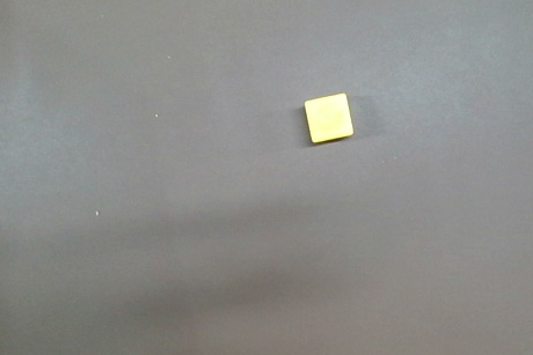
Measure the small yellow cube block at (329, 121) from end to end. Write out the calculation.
True size ~ 4.8 cm
Opposite edges: (324, 97), (333, 138)
Apparent size = sqrt((333 - 324)**2 + (138 - 97)**2) = 42 px
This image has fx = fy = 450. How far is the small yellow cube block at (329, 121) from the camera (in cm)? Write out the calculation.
Distance = focal length * true size / apparent size = 450 * 4.8 / 42 = 51.4 cm
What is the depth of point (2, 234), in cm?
59.8
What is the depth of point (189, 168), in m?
0.582
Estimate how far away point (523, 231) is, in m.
0.597
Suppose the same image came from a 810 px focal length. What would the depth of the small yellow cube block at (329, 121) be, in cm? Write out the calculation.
Distance = focal length * true size / apparent size = 810 * 4.8 / 42 = 92.6 cm
